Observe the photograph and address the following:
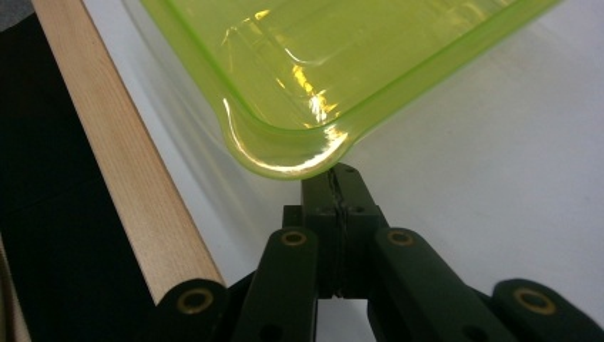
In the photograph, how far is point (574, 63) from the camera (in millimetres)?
164

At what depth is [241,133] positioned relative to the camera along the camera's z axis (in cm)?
12.4

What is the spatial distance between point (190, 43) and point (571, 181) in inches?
7.91

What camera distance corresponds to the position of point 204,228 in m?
0.148

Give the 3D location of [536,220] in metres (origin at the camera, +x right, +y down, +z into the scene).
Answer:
(0.108, 0.023, 0.141)

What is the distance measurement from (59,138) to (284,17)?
0.217 m

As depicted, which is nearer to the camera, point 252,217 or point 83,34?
point 252,217

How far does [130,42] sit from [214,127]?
0.300 feet

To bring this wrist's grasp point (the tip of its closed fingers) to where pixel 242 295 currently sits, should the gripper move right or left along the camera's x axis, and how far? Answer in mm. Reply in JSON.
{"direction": "left", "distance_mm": 21}

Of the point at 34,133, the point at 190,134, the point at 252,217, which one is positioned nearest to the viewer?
the point at 252,217

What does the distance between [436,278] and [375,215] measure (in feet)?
0.072

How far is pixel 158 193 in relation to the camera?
153 mm

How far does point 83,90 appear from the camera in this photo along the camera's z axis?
17.6 cm

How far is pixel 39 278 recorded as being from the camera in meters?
0.219

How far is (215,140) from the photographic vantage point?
0.483 ft

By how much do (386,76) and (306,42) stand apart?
1.83 inches

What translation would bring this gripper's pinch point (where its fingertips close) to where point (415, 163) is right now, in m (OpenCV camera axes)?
(0.041, -0.010, 0.024)

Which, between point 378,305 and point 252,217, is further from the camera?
point 252,217

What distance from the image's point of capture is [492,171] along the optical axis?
14.9 centimetres

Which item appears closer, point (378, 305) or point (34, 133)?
point (378, 305)

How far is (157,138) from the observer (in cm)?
16.4

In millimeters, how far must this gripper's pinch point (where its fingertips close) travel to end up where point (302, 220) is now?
34

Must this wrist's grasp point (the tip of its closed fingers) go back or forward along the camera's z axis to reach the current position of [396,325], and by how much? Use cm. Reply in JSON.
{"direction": "back", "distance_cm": 5.1}

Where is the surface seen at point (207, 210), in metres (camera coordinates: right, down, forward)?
(-0.046, 0.019, 0.151)

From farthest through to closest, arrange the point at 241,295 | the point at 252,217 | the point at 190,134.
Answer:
the point at 190,134 > the point at 252,217 > the point at 241,295

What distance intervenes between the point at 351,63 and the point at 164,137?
106 millimetres

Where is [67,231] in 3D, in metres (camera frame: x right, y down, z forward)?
(-0.175, 0.046, 0.230)
